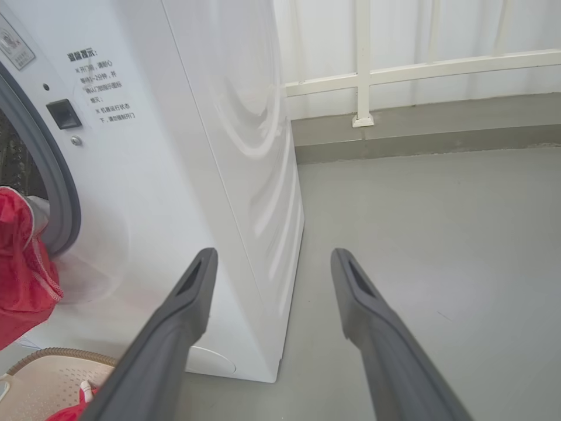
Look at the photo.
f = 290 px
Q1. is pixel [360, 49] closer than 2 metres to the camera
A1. yep

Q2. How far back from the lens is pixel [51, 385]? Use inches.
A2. 17.2 inches

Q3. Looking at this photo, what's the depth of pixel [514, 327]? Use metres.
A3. 0.494 metres

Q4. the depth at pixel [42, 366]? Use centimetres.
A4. 42.7 centimetres

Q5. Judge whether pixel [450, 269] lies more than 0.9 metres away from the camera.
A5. nope

